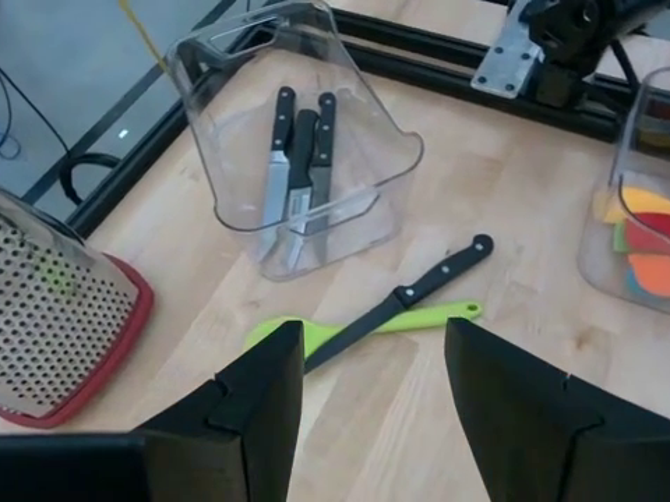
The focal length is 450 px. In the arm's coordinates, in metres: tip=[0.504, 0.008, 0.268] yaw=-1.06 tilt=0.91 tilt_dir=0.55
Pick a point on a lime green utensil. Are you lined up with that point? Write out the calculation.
Lime green utensil: at (317, 336)
Going straight down, the gripper lands at: (361, 470)
Error right in the picture ≈ -0.033 m
Error up in the picture ≈ 0.101 m
Picture right, in the arm's axes = (cos(yaw), sin(yaw)) = (cos(-1.06), sin(-1.06)) = (0.489, -0.872)
Picture up, in the arm's axes = (-sin(yaw), cos(yaw)) = (0.872, 0.489)
Move = error right × picture right + error up × picture up = -0.033 × (0.489, -0.872) + 0.101 × (0.872, 0.489) = (0.072, 0.078) m
Goal = tip + move = (0.504, 0.008) + (0.072, 0.078) = (0.576, 0.086) m
Length of the move = √(0.072² + 0.078²) = 0.106 m
Lined up (within 0.02 m)? 0.106 ≥ 0.02, so no
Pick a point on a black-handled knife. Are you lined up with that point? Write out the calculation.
Black-handled knife: at (416, 296)
Going straight down, the gripper lands at: (361, 470)
Error right in the picture ≈ 0.051 m
Error up in the picture ≈ 0.133 m
Picture right, in the arm's axes = (cos(yaw), sin(yaw)) = (cos(-1.06), sin(-1.06)) = (0.489, -0.872)
Picture up, in the arm's axes = (-sin(yaw), cos(yaw)) = (0.872, 0.489)
Move = error right × picture right + error up × picture up = 0.051 × (0.489, -0.872) + 0.133 × (0.872, 0.489) = (0.141, 0.021) m
Goal = tip + move = (0.504, 0.008) + (0.141, 0.021) = (0.645, 0.029) m
Length of the move = √(0.141² + 0.021²) = 0.143 m
Lined up (within 0.02 m)? 0.143 ≥ 0.02, so no
